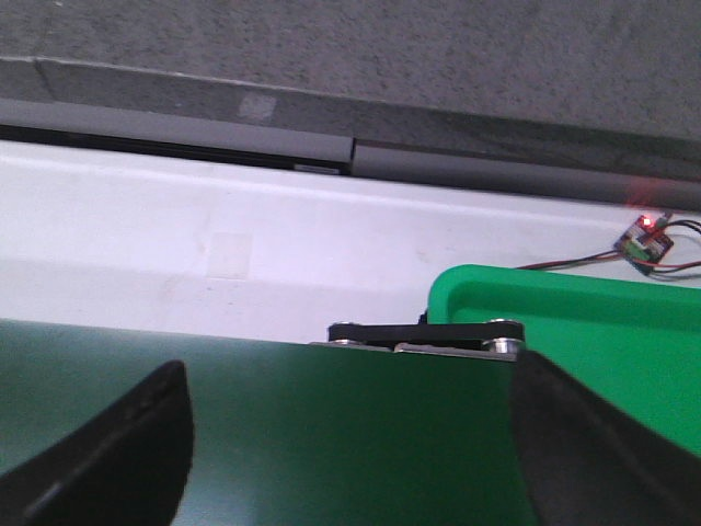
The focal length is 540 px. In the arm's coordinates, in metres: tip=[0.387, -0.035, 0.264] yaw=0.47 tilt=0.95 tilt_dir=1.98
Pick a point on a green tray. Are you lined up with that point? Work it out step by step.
Green tray: at (592, 330)
Spot straight below the gripper: (329, 519)
Gap right in the picture ≈ 0.199 m
Gap up in the picture ≈ 0.137 m
Picture right, in the arm's axes = (cos(yaw), sin(yaw)) = (cos(0.47), sin(0.47)) = (0.892, 0.453)
Picture up, in the arm's axes = (-sin(yaw), cos(yaw)) = (-0.453, 0.892)
Move = gap right × picture right + gap up × picture up = 0.199 × (0.892, 0.453) + 0.137 × (-0.453, 0.892) = (0.115, 0.212) m
New position = tip + move = (0.387, -0.035) + (0.115, 0.212) = (0.502, 0.177) m
Length of the move = √(0.115² + 0.212²) = 0.241 m
Lined up (within 0.02 m)? 0.241 ≥ 0.02, so no
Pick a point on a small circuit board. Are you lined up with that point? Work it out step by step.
Small circuit board: at (646, 235)
Spot straight below the gripper: (329, 519)
Gap right in the picture ≈ 0.262 m
Gap up in the picture ≈ 0.220 m
Picture right, in the arm's axes = (cos(yaw), sin(yaw)) = (cos(0.47), sin(0.47)) = (0.892, 0.453)
Picture up, in the arm's axes = (-sin(yaw), cos(yaw)) = (-0.453, 0.892)
Move = gap right × picture right + gap up × picture up = 0.262 × (0.892, 0.453) + 0.220 × (-0.453, 0.892) = (0.134, 0.315) m
New position = tip + move = (0.387, -0.035) + (0.134, 0.315) = (0.521, 0.280) m
Length of the move = √(0.134² + 0.315²) = 0.342 m
Lined up (within 0.02 m)? 0.342 ≥ 0.02, so no
